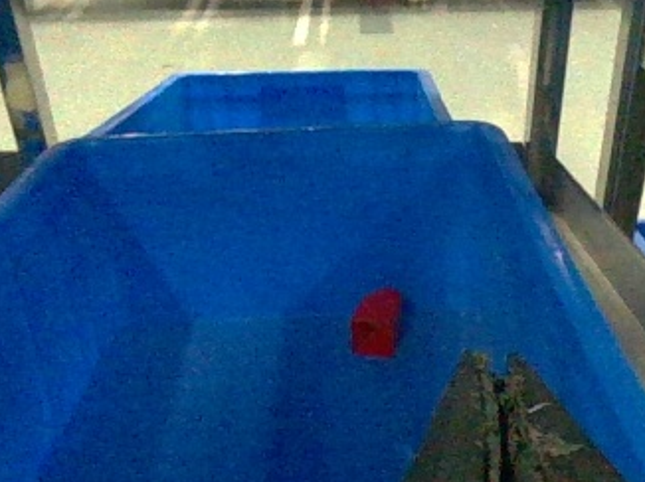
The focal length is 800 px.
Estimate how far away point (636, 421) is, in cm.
29.2
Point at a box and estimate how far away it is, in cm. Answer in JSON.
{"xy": [4, 322], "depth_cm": 46.0}
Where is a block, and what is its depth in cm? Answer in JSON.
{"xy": [378, 322], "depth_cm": 60.6}
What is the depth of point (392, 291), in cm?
65.4
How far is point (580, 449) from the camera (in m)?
0.08
